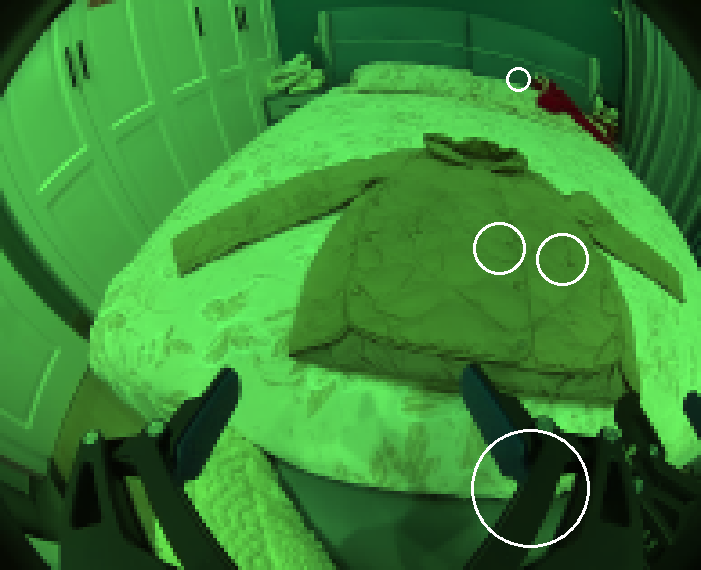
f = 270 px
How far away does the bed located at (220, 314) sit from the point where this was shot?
The estimated depth of the bed located at (220, 314) from the camera is 34.4 centimeters.
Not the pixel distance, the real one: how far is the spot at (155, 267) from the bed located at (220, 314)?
In the real scene, the spot at (155, 267) and the bed located at (220, 314) are separated by 22.6 centimeters, point to point.
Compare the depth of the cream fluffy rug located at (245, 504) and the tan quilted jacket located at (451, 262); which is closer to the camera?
Between the cream fluffy rug located at (245, 504) and the tan quilted jacket located at (451, 262), the one closer to the camera is the cream fluffy rug.
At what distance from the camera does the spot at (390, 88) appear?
Measured from the camera, the spot at (390, 88) is 111.0 centimeters away.
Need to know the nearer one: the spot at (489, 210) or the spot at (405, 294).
From the camera's viewpoint, the closer of the spot at (489, 210) and the spot at (405, 294) is the spot at (405, 294).
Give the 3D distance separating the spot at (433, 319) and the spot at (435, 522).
Between the spot at (433, 319) and the spot at (435, 522), the distance is 22.8 centimeters.
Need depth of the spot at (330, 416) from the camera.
Looking through the camera, the spot at (330, 416) is about 25.9 centimeters away.
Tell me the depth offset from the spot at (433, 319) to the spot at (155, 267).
Relative to the spot at (433, 319), the spot at (155, 267) is further back by 14.3 centimeters.
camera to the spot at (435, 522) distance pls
The estimated depth of the spot at (435, 522) from the camera is 20.2 centimeters.
